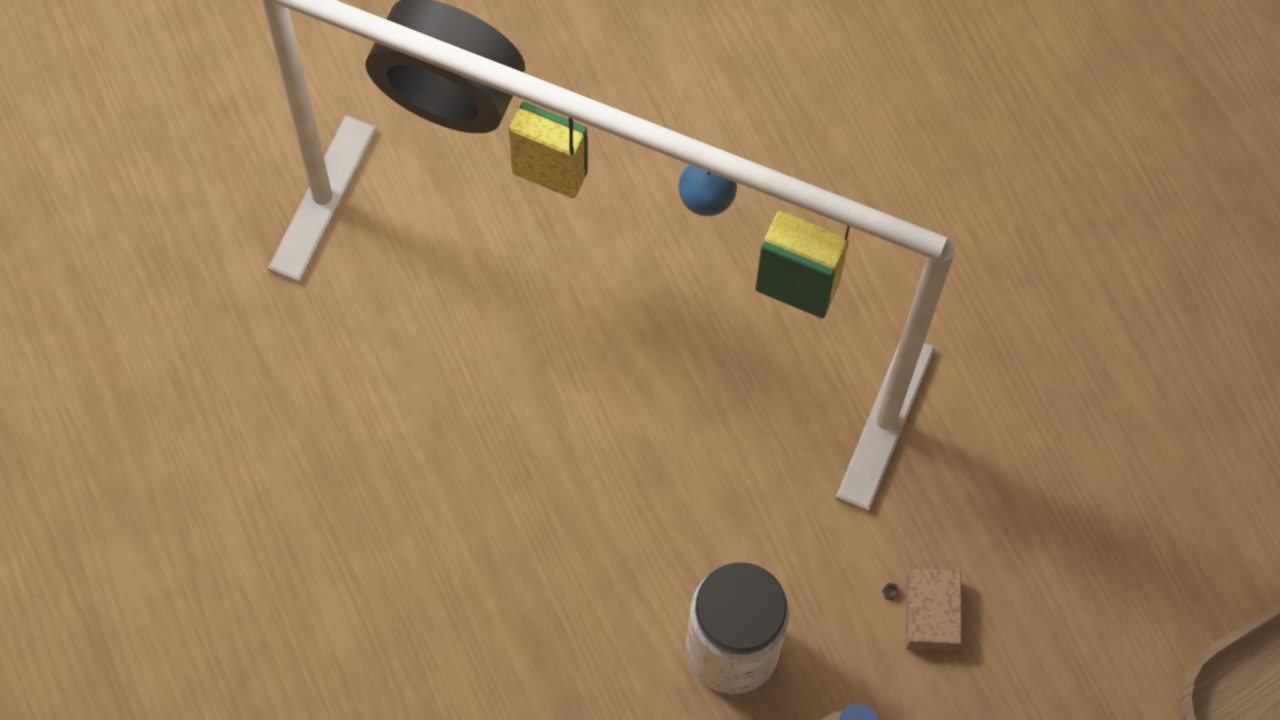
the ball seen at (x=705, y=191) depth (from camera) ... 1.90 m.
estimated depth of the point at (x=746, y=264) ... 2.28 m.
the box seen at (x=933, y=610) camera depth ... 2.15 m.
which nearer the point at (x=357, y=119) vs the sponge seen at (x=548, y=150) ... The sponge seen at (x=548, y=150).
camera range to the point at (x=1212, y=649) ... 2.14 m.
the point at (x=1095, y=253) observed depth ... 2.29 m.
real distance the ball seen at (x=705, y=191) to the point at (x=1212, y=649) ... 0.61 m.
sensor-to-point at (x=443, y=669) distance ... 2.15 m.
